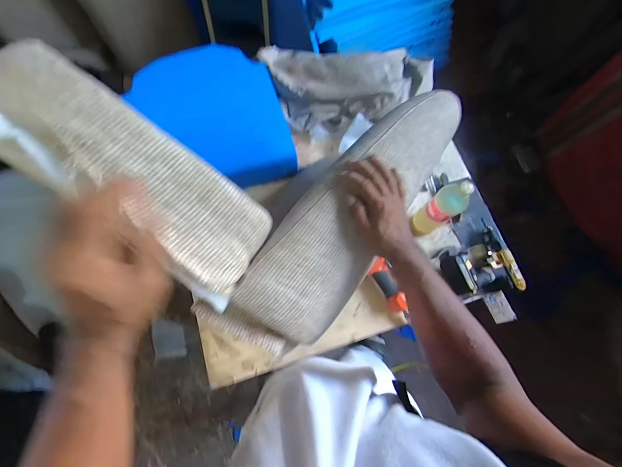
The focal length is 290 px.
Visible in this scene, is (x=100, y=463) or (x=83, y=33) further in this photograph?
(x=83, y=33)

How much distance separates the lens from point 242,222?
0.40 metres

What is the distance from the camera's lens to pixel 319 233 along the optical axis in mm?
435

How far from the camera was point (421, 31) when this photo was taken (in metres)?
1.15

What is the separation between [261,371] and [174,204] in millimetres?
592

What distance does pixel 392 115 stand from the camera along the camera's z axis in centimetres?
50.6

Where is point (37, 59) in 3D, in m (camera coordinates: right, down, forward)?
(-0.303, -0.193, 0.324)

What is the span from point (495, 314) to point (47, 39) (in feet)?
6.99

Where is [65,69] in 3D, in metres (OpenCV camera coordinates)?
(-0.279, -0.186, 0.332)

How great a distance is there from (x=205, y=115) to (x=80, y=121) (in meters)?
0.59

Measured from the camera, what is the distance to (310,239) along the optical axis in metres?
0.43

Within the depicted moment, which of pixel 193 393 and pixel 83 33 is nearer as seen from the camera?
pixel 193 393

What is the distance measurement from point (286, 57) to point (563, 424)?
73.88 inches

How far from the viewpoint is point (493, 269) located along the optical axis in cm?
82.6

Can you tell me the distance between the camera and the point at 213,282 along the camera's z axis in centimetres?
35.9

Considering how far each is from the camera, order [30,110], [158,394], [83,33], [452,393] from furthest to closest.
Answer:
[83,33] > [158,394] > [452,393] > [30,110]

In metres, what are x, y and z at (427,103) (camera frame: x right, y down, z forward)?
(0.203, -0.227, 0.508)

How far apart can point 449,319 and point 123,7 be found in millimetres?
1731

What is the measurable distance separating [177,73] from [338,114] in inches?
19.62

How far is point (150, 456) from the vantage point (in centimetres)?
113.0

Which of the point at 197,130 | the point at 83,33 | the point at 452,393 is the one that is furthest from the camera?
the point at 83,33

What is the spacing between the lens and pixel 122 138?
1.112ft

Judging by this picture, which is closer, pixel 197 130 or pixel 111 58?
pixel 197 130
